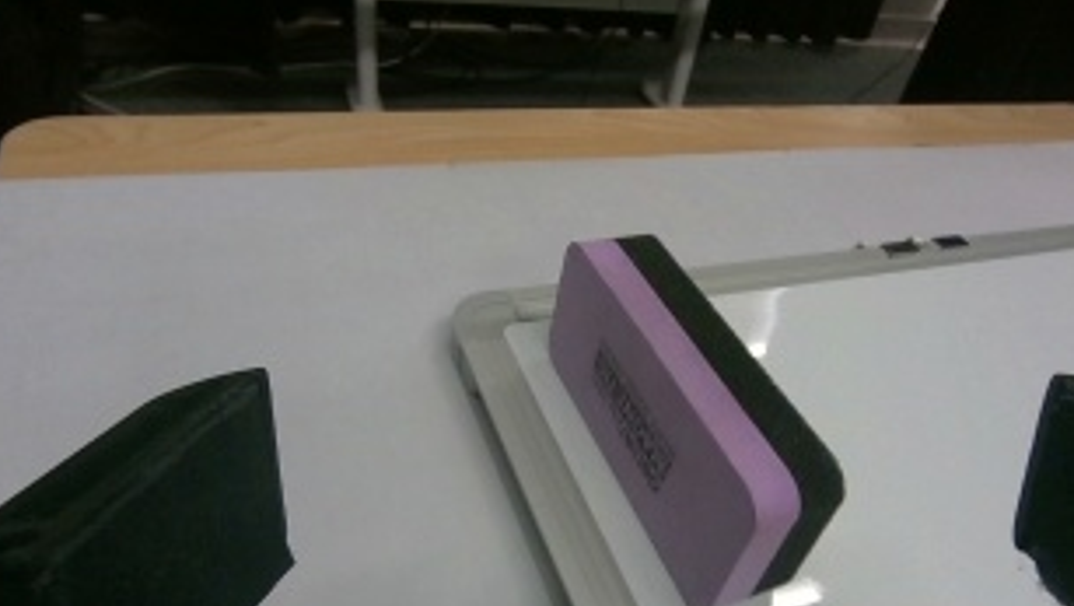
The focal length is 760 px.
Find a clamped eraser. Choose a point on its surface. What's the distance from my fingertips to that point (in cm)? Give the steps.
Where the fingertips would meet: at (646, 415), depth ≈ 11.2 cm
Clamped eraser: at (722, 467), depth ≈ 17.8 cm
Forward = object depth − fingertip depth = 17.8 − 11.2 = 6.6 cm
Right of the fingertips ≈ 2.4 cm
Down from the fingertips ≈ 1.6 cm
Distance = √(forward² + right² + down²) = √(6.6² + 2.4² + 1.6²) = 7.2 cm
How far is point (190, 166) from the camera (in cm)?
36.3
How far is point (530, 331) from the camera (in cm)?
27.3
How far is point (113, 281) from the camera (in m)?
0.271
